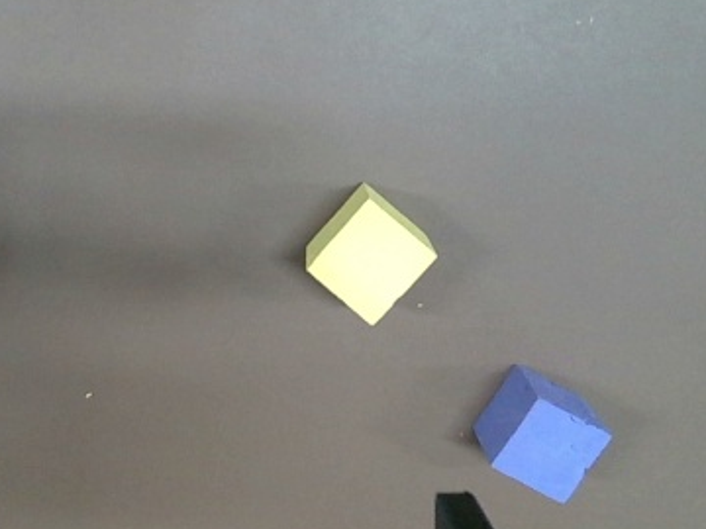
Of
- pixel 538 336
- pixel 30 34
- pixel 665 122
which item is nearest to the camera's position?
pixel 30 34

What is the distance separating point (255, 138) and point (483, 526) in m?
0.416

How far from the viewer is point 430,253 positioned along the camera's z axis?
48.9 cm

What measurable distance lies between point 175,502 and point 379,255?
0.895 feet

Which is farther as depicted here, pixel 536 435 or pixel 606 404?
pixel 606 404

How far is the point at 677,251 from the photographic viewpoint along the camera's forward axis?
560mm

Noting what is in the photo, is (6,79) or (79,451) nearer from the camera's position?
(6,79)

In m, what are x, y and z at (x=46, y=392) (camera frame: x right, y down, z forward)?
(-0.237, 0.099, 0.567)

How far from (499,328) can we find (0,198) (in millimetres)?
374

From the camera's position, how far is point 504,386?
0.575 meters

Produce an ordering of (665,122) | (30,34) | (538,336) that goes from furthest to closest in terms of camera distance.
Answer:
(538,336)
(665,122)
(30,34)

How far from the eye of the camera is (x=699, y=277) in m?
0.566

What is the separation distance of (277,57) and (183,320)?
7.98 inches

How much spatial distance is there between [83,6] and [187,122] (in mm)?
105

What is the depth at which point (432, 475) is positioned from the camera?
0.600 meters

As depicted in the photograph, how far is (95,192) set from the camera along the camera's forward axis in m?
0.526

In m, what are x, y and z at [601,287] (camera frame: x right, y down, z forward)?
(0.174, 0.015, 0.564)

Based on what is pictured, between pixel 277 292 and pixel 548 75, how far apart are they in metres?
0.239

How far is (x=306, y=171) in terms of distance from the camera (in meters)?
0.530

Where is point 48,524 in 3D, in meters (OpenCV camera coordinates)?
(-0.247, 0.211, 0.598)

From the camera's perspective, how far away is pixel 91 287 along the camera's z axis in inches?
21.46

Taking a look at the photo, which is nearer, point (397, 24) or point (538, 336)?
point (397, 24)

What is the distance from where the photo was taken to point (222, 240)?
0.541 metres
